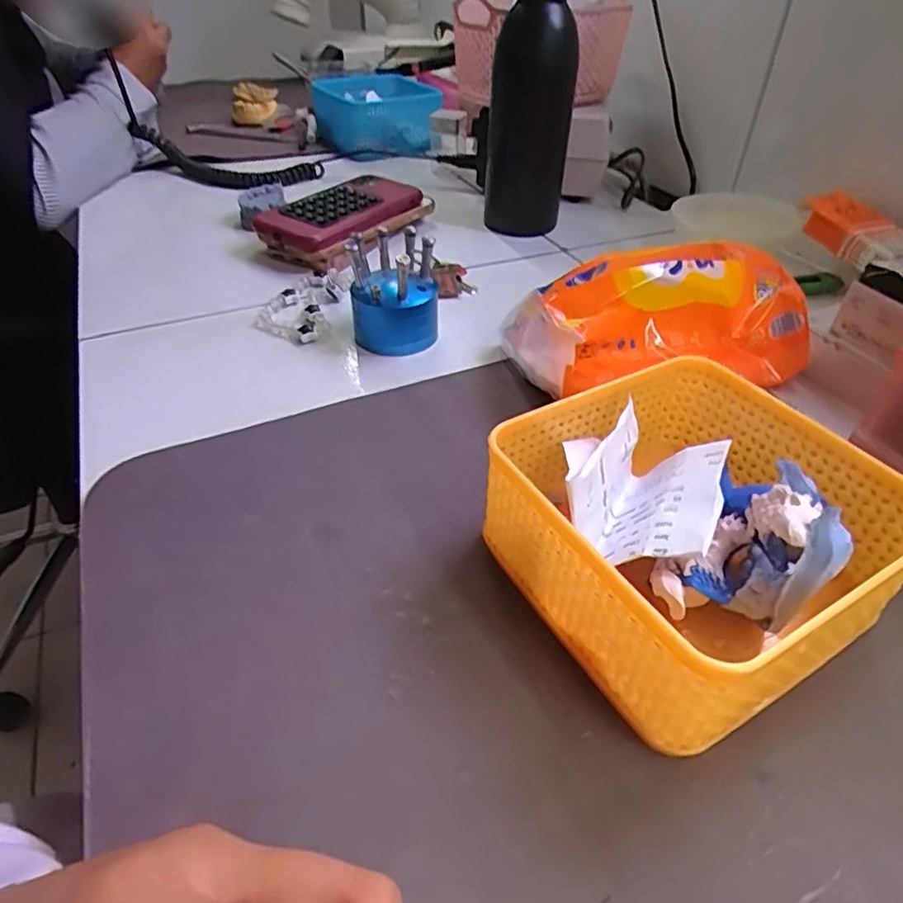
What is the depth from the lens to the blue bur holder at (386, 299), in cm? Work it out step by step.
Opposite edges: (408, 227), (408, 355)
Physical size across the line of sight ≈ 8.8 cm
Size in pixels = 355 - 227 = 128 px
Focal length ≈ 610 px
Depth = focal length * physical size / size in pixels = 610 * 8.8 / 128 = 41.9 cm
